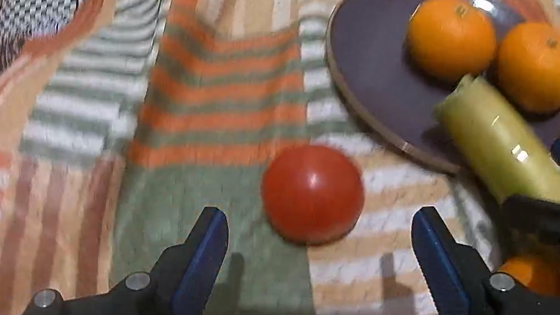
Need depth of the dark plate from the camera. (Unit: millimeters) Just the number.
224

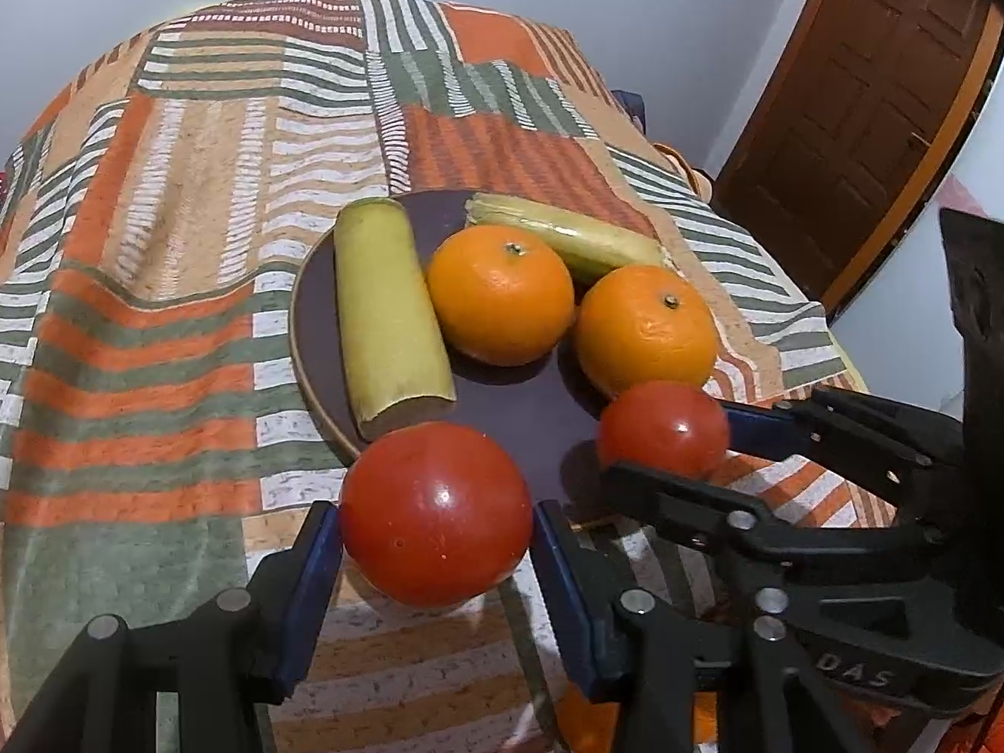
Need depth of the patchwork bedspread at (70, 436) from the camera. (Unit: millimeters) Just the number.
146

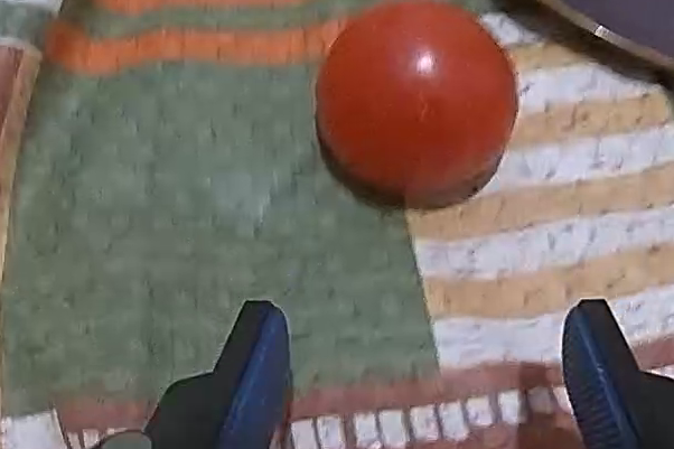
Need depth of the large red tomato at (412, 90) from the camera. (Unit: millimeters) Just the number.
156

